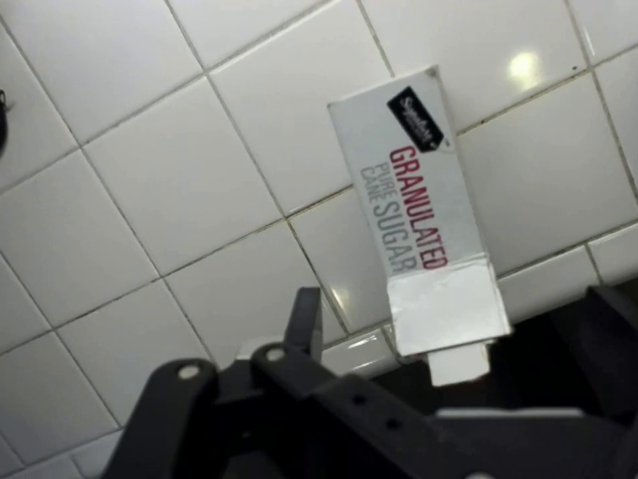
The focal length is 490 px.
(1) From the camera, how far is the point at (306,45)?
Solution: 31.8 cm
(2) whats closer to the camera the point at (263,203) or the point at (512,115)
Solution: The point at (512,115)
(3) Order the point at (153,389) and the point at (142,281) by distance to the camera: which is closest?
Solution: The point at (153,389)
